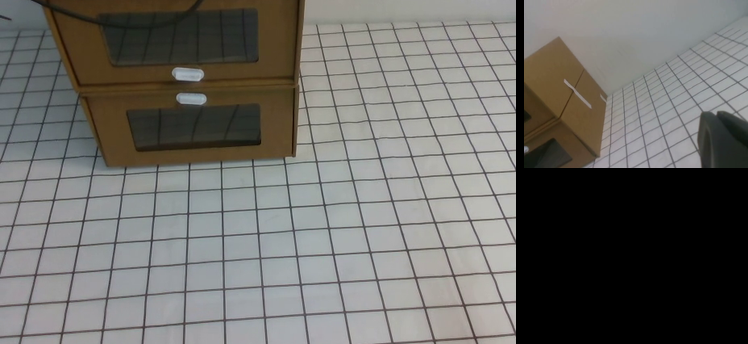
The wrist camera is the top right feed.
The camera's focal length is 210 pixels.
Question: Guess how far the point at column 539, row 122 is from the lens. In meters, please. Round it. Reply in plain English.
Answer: Measured from the camera, the point at column 539, row 122 is 0.46 meters away.

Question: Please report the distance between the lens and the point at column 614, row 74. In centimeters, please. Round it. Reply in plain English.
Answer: From the viewpoint of this photo, the point at column 614, row 74 is 80 centimeters away.

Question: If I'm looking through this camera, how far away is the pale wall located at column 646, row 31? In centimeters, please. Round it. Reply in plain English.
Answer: From the lens, the pale wall located at column 646, row 31 is about 73 centimeters away.

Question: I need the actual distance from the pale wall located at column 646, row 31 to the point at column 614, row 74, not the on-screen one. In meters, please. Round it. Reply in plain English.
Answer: The distance separating the pale wall located at column 646, row 31 and the point at column 614, row 74 is roughly 0.20 meters.

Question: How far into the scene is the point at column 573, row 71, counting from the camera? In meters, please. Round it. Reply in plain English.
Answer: In camera coordinates, the point at column 573, row 71 has a depth of 0.67 meters.

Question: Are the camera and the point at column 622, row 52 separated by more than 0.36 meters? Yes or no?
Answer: yes

